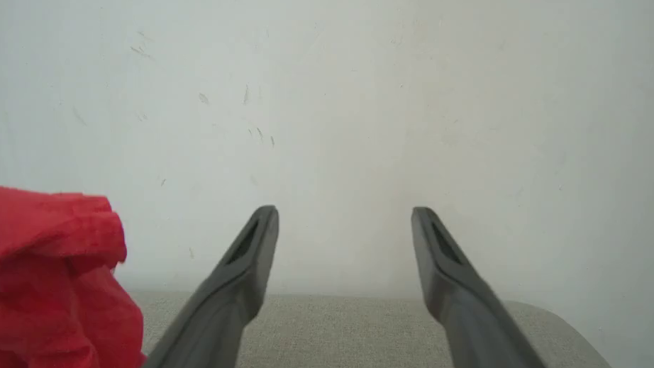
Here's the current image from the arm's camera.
The depth at the spot at (335, 351) is 37.4 cm.
From the viewpoint of this photo, the spot at (519, 99) is 47.3 cm away.
Out of the white wall located at (433, 59) and the spot at (567, 291), closest to the camera is the white wall located at (433, 59).
The spot at (335, 351) and the spot at (180, 125) are 38.9 cm apart.
The estimated depth of the spot at (601, 28) from the camera is 43.5 cm.
The spot at (556, 328) lies at roughly 42.2 cm from the camera.
